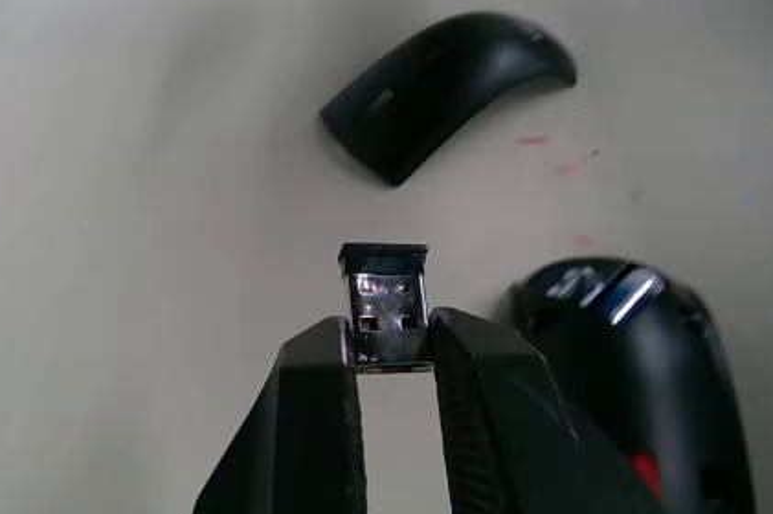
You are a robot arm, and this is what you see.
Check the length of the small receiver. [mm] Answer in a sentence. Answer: It measures roughly 18 mm.
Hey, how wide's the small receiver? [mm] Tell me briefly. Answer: 10 mm wide.
